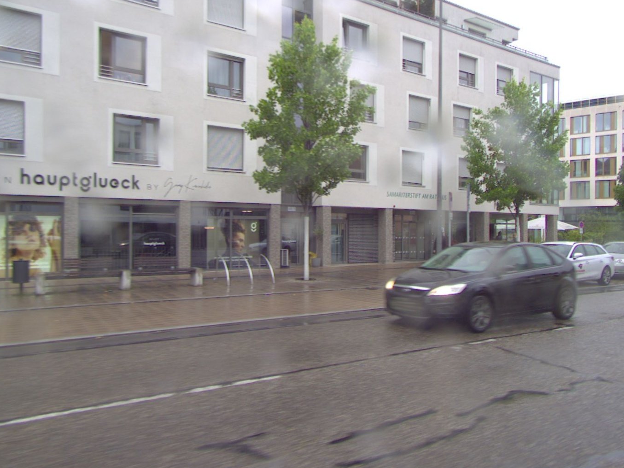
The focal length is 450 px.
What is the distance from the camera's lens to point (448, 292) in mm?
8106

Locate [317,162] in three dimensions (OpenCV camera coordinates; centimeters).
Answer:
(17, -226, 1487)

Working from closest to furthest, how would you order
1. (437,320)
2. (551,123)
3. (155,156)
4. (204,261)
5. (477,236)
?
(437,320) → (155,156) → (204,261) → (551,123) → (477,236)

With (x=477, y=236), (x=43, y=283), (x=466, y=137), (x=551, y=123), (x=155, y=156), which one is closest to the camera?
(x=43, y=283)

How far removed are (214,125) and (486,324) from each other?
14410 mm

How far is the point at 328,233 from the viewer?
22.3 meters

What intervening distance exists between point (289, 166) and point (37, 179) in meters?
8.82

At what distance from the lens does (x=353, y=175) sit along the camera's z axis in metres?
23.6

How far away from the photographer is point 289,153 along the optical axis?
15.5 metres

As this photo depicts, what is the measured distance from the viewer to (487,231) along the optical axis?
33.3 m

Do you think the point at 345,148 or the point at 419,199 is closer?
the point at 345,148

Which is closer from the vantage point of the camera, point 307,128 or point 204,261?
point 307,128

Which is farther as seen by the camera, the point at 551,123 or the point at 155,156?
the point at 551,123

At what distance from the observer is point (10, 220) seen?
14.9 metres

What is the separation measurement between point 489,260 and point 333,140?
7.20 meters

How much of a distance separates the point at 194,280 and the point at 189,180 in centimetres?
567

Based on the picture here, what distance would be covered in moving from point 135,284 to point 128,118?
727 centimetres

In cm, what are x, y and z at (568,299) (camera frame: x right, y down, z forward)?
(518, 126, 961)

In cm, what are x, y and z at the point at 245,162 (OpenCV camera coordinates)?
(-294, -303, 1975)

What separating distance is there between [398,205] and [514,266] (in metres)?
18.1

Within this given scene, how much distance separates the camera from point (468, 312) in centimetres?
795

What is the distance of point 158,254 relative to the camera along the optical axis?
13817 millimetres

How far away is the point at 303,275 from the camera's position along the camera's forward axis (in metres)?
16.5
